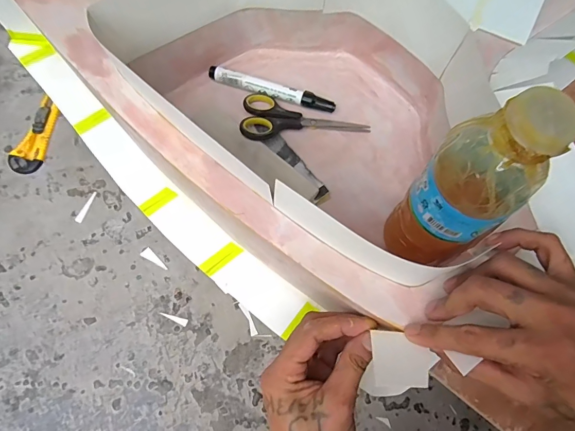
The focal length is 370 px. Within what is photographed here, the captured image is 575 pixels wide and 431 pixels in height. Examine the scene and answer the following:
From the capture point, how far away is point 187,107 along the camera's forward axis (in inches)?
16.03

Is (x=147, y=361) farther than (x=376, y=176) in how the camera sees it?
Yes

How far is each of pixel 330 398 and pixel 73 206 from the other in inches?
24.34

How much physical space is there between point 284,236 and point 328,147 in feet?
0.493

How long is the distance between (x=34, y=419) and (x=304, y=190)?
55.8cm

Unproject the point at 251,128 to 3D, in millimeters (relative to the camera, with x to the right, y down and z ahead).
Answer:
(-37, -93, 400)

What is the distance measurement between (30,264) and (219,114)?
484 mm

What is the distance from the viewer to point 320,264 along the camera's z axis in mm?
280

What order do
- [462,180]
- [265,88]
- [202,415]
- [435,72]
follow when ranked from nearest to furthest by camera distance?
[462,180], [435,72], [265,88], [202,415]

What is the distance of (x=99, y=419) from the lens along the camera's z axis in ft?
1.904

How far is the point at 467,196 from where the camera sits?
0.662ft

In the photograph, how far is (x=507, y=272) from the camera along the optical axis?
0.227m

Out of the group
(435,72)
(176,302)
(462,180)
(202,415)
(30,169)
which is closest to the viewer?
(462,180)

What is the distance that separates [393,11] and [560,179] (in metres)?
0.210

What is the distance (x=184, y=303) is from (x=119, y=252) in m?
0.148

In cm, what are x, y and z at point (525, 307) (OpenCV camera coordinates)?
(13.7, 5.3, 20.8)

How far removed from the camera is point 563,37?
1.061ft

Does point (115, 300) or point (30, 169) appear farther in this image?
point (115, 300)

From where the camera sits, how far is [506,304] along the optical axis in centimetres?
21.2

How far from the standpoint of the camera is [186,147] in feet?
1.015

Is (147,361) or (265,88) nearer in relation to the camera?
(265,88)

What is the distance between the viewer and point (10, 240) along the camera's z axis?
672 millimetres

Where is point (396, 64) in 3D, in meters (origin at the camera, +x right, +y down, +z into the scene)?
(0.117, -0.163, 0.397)
